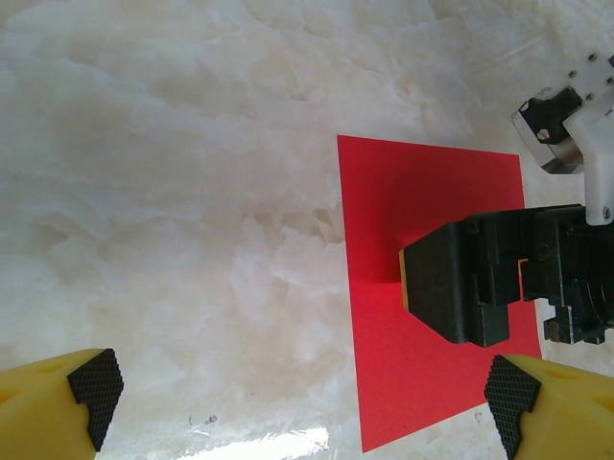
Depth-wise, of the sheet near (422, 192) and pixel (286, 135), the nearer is pixel (286, 135).
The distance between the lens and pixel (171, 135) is 18.2cm.
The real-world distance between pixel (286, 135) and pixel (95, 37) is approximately 10.1cm.
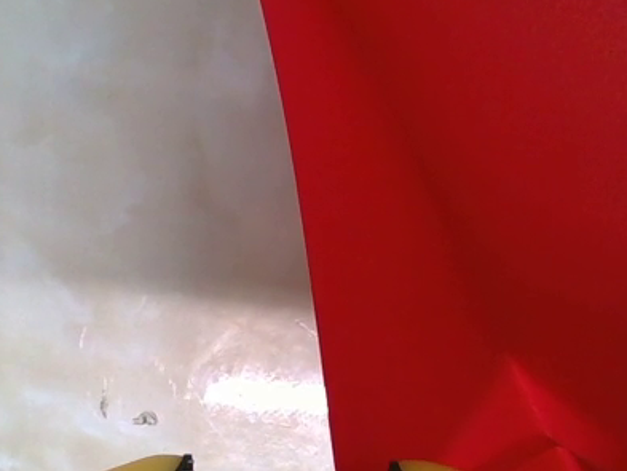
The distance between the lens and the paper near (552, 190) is 10.5cm.
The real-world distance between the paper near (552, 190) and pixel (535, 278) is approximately 1.6cm.
